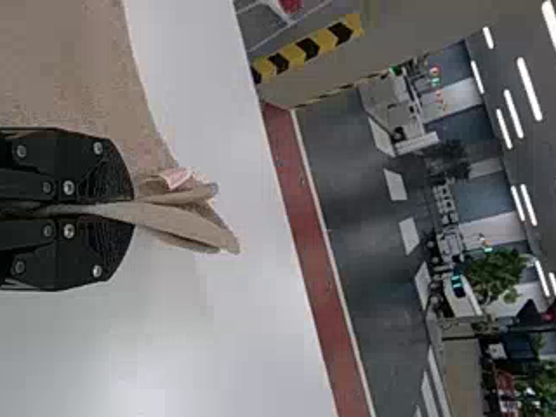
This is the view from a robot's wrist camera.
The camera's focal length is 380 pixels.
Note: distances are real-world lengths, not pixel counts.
The Euclidean distance from point x=403, y=21 to point x=379, y=91 measures 5.04 m.
The Euclidean distance from point x=190, y=44 to point x=407, y=284 measures 5.67 m.
The Euclidean distance from point x=456, y=205 to point x=284, y=152 measures 11.02 m.
The distance from the camera to point x=322, y=77 is 2.49 m.
Relative to the camera, point x=379, y=91 sits at a depth of 6.83 m.
The camera depth at point x=190, y=44 is 0.40 m.
Of point x=407, y=284 and point x=456, y=205, the one with the larger depth is point x=456, y=205.
Point x=284, y=152 lies at roughly 2.88 m from the camera.
